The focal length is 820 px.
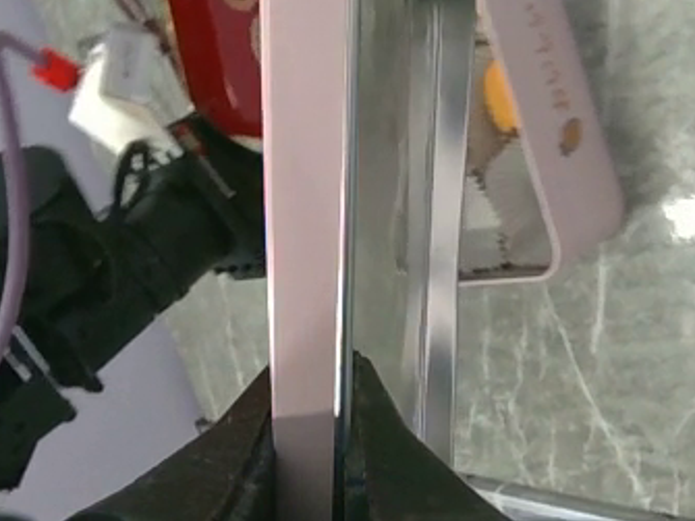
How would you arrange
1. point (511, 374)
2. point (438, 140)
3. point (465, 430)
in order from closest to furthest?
point (438, 140) < point (511, 374) < point (465, 430)

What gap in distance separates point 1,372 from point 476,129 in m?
0.263

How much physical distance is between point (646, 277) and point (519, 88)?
12.4cm

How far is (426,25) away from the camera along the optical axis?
9.41 inches

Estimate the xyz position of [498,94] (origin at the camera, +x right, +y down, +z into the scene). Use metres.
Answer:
(0.074, -0.081, 0.400)

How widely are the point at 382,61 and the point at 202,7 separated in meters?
0.486

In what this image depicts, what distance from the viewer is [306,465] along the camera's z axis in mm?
99

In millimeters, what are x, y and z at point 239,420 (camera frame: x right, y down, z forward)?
(-14, 21, 106)

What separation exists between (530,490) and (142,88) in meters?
0.363

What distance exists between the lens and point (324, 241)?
0.325 feet

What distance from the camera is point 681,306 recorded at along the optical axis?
0.410m

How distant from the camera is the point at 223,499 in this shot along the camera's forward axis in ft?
0.267

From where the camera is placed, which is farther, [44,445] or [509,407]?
[44,445]

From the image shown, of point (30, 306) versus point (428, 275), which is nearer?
point (428, 275)

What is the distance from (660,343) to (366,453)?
37.1 centimetres

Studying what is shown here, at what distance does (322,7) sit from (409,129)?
13.1 centimetres

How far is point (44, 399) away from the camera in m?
0.394

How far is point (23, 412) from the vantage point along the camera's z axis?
1.278 ft

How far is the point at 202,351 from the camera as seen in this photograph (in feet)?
2.957

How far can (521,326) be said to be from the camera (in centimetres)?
50.2

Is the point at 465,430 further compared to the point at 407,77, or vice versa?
the point at 465,430

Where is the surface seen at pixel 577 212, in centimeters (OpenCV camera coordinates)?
(11.0, -2.3, 39.0)

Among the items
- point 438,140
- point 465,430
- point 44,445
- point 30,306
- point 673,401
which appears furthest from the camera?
point 44,445
